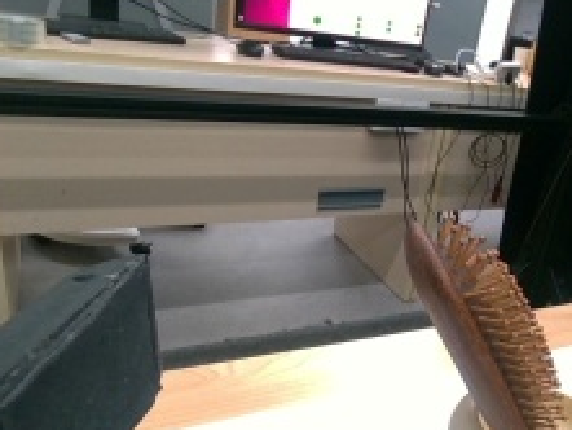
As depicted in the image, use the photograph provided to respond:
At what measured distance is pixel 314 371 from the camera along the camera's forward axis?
0.51 m

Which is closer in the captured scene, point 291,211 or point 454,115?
point 454,115

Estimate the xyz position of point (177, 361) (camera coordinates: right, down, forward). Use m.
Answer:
(-0.274, 0.377, 1.475)

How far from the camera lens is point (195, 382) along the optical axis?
1.613 feet

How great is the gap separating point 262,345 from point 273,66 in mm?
744

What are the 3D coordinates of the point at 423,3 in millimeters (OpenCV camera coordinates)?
(442, -676, 1786)

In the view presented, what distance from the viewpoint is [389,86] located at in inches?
58.40

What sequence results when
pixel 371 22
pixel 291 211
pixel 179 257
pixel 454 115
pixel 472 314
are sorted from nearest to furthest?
pixel 472 314 → pixel 454 115 → pixel 291 211 → pixel 371 22 → pixel 179 257

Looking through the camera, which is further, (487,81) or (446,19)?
(446,19)

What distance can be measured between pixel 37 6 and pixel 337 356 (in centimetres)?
183.3

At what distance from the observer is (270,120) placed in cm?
111.1

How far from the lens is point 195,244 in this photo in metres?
2.11

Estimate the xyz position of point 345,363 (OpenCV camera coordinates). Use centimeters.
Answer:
(5.7, 14.0, 52.1)

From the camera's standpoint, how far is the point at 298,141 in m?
1.51

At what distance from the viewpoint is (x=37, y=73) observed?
3.977 feet

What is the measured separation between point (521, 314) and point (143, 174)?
1.27m

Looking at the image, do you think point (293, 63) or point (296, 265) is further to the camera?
point (296, 265)

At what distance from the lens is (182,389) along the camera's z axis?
0.48 metres

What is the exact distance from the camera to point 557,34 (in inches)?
51.44

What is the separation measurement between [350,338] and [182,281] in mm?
585

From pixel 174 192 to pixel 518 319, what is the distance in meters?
1.29

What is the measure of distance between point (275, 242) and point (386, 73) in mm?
850

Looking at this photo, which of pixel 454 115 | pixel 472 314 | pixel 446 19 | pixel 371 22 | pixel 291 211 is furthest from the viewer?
pixel 446 19
